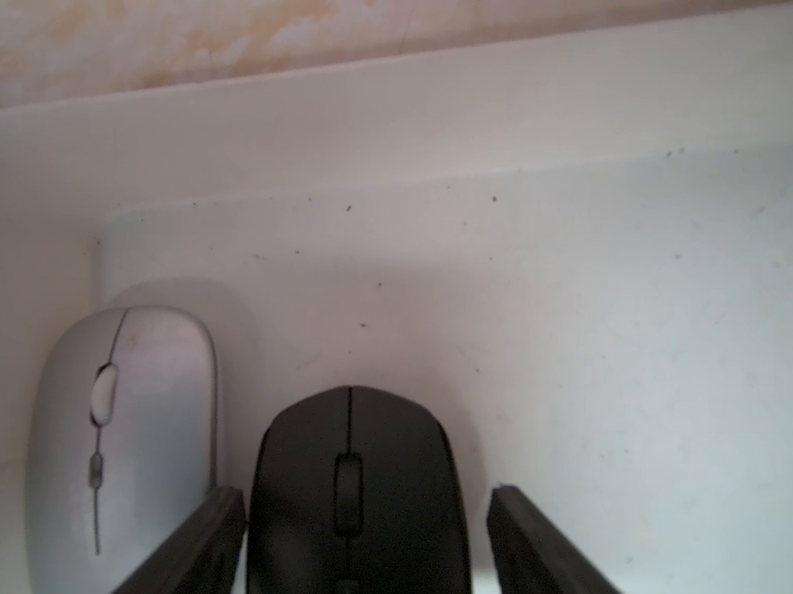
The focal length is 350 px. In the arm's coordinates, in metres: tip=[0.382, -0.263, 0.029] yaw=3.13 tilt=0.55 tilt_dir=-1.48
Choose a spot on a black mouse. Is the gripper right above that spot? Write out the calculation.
Black mouse: at (358, 538)
Where the gripper would land: (360, 507)
Gap right in the image ≈ 0.000 m
Gap up in the image ≈ -0.001 m
Image right, in the arm's axes = (cos(yaw), sin(yaw)) = (cos(3.13), sin(3.13)) = (-1.000, 0.012)
Image up, in the arm's axes = (-sin(yaw), cos(yaw)) = (-0.012, -1.000)
Move = gap right × image right + gap up × image up = 0.000 × (-1.000, 0.012) + (-0.001) × (-0.012, -1.000) = (0.000, 0.001) m
Target = tip + move = (0.382, -0.263) + (0.000, 0.001) = (0.382, -0.262) m
Length of the move = √(0.000² + 0.001²) = 0.001 m
Lined up (within 0.02 m)? 0.001 < 0.02, so yes
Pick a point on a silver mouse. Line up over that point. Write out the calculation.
Silver mouse: at (125, 410)
Where the gripper would land: (360, 507)
Gap right in the image ≈ -0.063 m
Gap up in the image ≈ 0.025 m
Image right, in the arm's axes = (cos(yaw), sin(yaw)) = (cos(3.13), sin(3.13)) = (-1.000, 0.012)
Image up, in the arm's axes = (-sin(yaw), cos(yaw)) = (-0.012, -1.000)
Move = gap right × image right + gap up × image up = -0.063 × (-1.000, 0.012) + 0.025 × (-0.012, -1.000) = (0.063, -0.026) m
Target = tip + move = (0.382, -0.263) + (0.063, -0.026) = (0.445, -0.289) m
Length of the move = √(0.063² + (-0.026)²) = 0.068 m
Lined up to begin with (within 0.02 m)? 0.068 ≥ 0.02, so no
